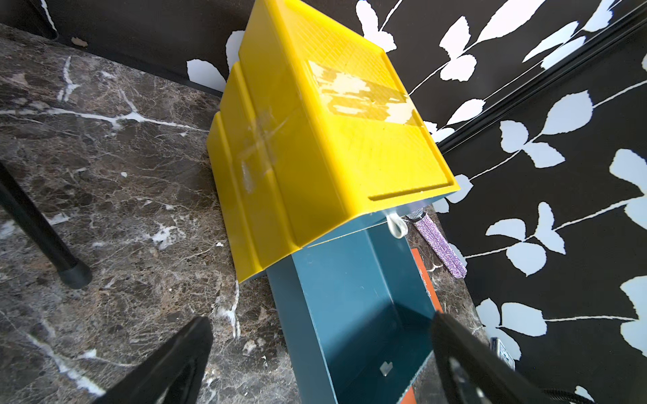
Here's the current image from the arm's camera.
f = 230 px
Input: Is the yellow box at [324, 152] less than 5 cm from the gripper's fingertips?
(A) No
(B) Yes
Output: (A)
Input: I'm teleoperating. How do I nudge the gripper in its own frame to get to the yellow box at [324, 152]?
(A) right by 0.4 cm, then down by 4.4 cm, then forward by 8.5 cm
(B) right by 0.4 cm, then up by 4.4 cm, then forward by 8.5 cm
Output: (B)
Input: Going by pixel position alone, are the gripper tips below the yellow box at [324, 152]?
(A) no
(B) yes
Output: (B)
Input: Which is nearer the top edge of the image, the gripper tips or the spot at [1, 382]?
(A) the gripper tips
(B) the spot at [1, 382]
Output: (A)
